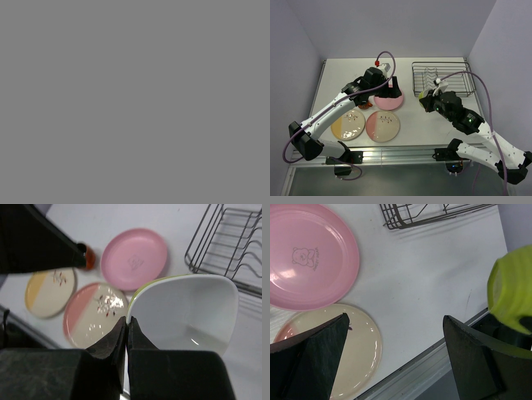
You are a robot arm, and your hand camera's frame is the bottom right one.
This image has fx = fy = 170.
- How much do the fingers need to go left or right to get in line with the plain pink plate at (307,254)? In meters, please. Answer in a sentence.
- The TCP must translate sideways to align with the plain pink plate at (307,254), by 0.18 m left.
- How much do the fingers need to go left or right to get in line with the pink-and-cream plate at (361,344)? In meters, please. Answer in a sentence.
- The TCP must translate sideways to align with the pink-and-cream plate at (361,344), by 0.08 m left.
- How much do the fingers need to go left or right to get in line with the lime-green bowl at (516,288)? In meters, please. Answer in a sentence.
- The TCP must translate sideways to align with the lime-green bowl at (516,288), by 0.13 m right.
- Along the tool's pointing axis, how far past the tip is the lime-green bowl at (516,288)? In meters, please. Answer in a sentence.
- The lime-green bowl at (516,288) lies ahead of the gripper tips, along the gripper axis, by 0.04 m.
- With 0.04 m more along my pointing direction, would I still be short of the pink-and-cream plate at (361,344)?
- Yes
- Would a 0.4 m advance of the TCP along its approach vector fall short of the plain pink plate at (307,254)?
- No
